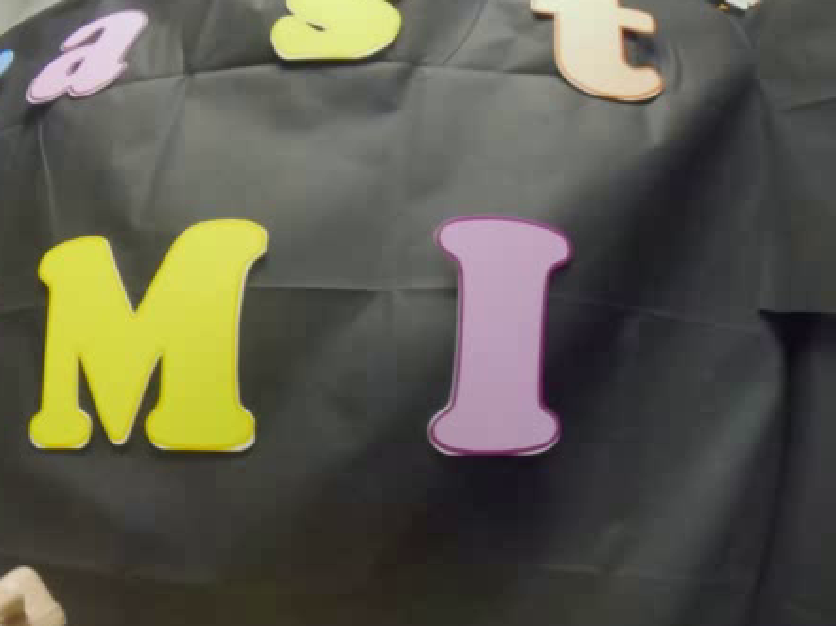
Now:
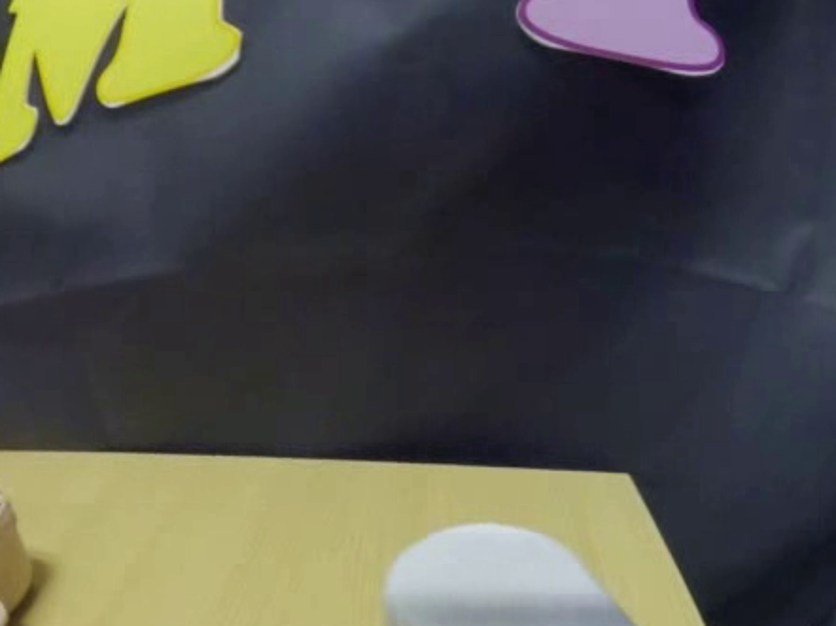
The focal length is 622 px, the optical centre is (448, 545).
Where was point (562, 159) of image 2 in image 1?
[457, 522]
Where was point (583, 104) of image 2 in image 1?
[472, 480]
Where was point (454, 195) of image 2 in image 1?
[385, 551]
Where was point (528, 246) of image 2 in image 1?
[434, 584]
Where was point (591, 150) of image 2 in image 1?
[477, 513]
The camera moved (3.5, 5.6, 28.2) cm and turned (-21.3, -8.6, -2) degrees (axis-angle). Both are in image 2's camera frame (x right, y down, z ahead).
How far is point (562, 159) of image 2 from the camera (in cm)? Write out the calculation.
Match in image 1: (457, 522)
Lens distortion: too large to triangulate
Depth by eye ≈ 42.4 cm
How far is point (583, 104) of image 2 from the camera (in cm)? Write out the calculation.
Match in image 1: (472, 480)
Lens distortion: too large to triangulate
Depth by eye ≈ 38.7 cm
